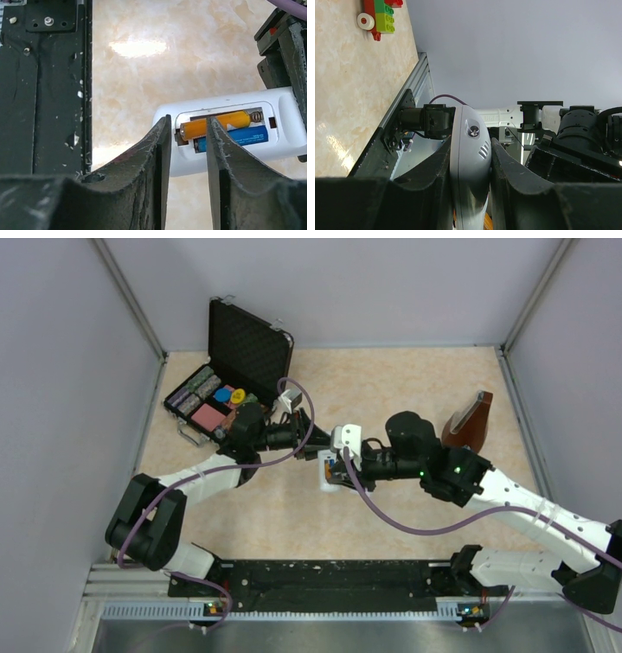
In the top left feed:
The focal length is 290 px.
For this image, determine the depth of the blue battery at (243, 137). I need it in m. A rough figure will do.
Roughly 0.17 meters.
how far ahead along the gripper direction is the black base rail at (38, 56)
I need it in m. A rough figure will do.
0.21 meters more.
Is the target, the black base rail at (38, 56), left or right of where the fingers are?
I'm going with left.
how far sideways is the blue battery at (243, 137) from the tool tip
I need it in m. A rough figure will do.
About 0.03 meters right.
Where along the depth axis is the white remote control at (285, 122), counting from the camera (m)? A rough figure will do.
Estimated at 0.17 meters.
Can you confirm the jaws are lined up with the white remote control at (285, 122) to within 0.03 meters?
No.
